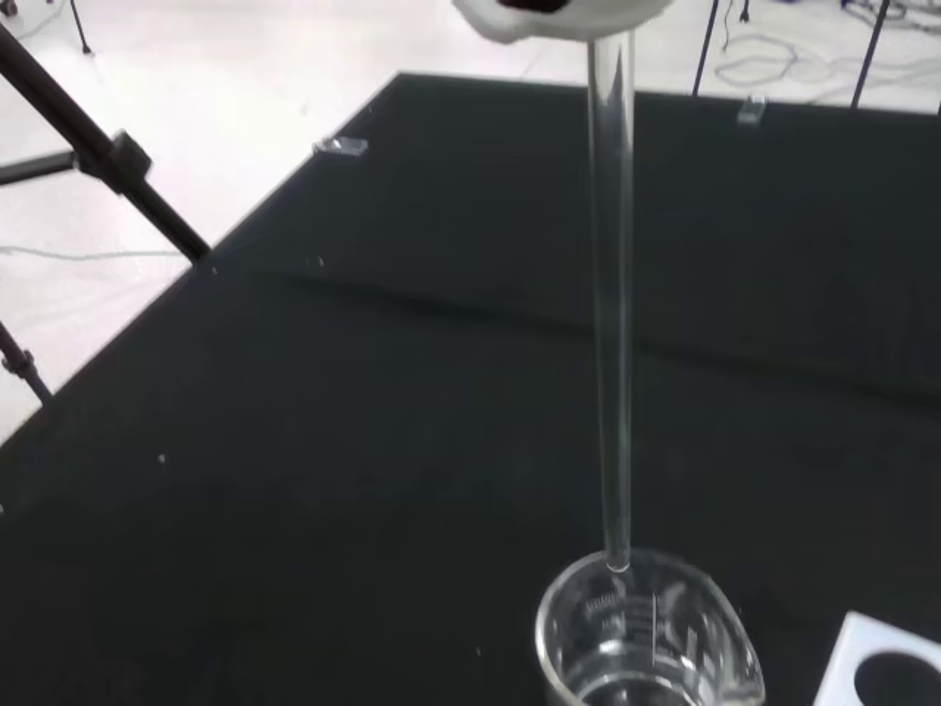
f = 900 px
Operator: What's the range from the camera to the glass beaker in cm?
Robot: 34.7
